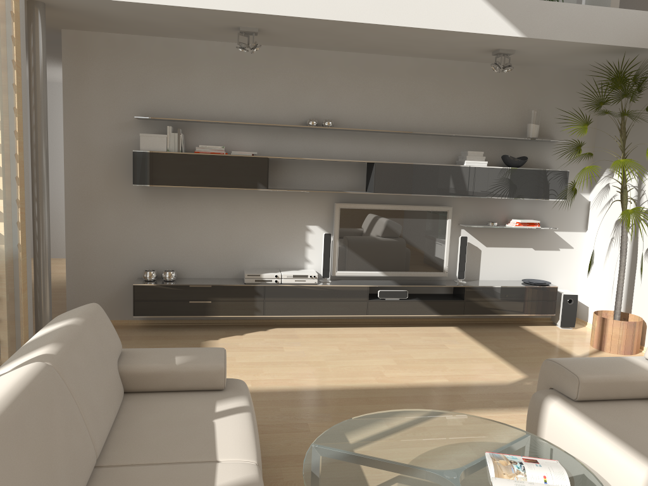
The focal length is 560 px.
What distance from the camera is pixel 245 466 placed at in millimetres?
2172

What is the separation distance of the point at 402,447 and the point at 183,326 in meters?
3.43

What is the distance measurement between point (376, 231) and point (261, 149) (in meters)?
1.39

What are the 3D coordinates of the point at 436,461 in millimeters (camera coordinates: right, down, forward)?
(475, 917, 2360)

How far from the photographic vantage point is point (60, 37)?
5.31 metres

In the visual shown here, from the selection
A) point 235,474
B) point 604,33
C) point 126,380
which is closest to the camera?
point 235,474

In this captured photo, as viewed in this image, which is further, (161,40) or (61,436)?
(161,40)

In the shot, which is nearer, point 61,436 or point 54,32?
point 61,436

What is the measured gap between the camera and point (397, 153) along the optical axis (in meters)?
5.65

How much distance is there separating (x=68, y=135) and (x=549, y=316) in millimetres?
5253

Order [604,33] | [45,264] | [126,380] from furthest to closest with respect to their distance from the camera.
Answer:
[604,33] → [45,264] → [126,380]

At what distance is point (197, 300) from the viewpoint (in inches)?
205

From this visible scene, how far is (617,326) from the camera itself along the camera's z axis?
16.8 ft

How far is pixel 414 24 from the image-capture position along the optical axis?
4411 millimetres

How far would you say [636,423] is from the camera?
2.67 m

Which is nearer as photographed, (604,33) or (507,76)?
(604,33)

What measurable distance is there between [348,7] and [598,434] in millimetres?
3367

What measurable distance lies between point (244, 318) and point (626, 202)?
3757 millimetres

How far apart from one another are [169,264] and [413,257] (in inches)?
95.5

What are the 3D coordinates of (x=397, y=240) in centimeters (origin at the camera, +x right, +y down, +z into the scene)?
(75, -2, 569)

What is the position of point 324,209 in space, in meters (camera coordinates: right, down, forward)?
(0.01, -0.33, 5.61)

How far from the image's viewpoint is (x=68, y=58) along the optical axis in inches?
198

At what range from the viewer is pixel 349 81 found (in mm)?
5475
